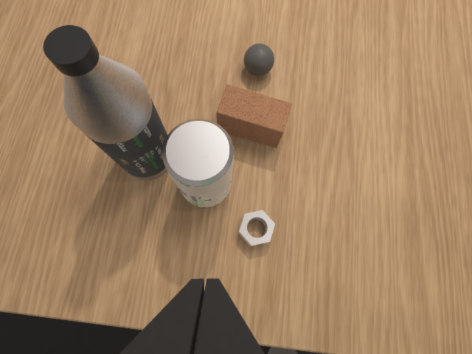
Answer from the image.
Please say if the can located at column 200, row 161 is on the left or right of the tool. Left.
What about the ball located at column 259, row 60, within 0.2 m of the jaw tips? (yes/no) No.
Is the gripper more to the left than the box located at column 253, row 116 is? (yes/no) Yes.
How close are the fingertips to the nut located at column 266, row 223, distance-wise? 23.1 cm.
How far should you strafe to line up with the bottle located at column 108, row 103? 8.1 cm to the left.
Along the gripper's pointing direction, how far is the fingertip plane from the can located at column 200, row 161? 14.1 cm.
